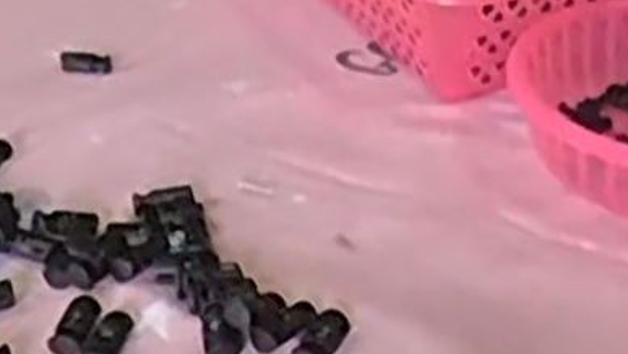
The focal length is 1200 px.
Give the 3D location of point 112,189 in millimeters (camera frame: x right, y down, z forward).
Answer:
(-91, 5, 559)

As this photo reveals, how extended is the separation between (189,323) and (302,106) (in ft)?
0.60

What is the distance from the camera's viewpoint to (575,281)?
497 mm

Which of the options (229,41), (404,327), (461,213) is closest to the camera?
(404,327)

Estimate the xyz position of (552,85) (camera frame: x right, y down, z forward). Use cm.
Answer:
(12.2, -4.7, 60.5)

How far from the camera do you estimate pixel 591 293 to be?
49.1 cm

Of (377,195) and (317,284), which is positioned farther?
(377,195)

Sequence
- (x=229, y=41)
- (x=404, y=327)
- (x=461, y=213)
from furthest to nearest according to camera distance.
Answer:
(x=229, y=41) > (x=461, y=213) > (x=404, y=327)

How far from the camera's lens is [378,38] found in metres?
0.68

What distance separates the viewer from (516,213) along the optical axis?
53.8 centimetres

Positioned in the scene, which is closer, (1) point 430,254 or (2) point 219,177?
(1) point 430,254

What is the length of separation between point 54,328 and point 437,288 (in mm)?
150

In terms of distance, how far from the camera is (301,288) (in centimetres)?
48.9

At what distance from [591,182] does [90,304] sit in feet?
0.72

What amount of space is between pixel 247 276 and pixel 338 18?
0.830 feet

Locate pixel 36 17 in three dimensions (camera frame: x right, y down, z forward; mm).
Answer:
(-167, -97, 740)

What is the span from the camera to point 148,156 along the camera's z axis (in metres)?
0.59

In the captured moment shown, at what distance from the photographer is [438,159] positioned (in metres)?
0.57

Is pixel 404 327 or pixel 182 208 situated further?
pixel 182 208

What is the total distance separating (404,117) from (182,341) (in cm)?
19.5

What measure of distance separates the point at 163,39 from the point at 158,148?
0.12m

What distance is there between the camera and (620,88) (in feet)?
2.02

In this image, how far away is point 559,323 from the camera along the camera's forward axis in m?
0.47
